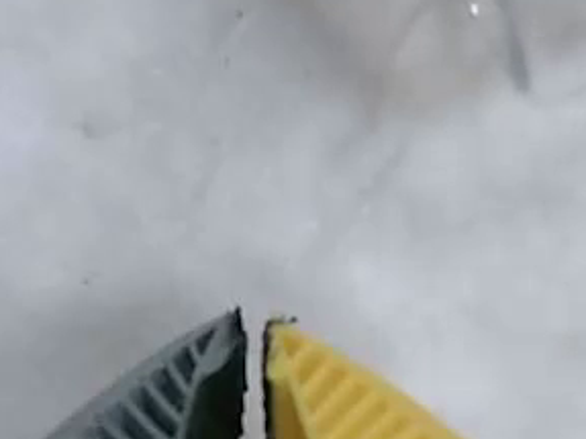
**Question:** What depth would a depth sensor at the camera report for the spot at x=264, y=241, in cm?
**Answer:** 14.6 cm

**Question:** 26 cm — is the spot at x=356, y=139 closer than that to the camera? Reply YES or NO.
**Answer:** YES

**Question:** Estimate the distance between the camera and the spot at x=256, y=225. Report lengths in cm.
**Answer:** 14.6 cm

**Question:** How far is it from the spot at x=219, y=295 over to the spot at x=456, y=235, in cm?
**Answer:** 3.9 cm

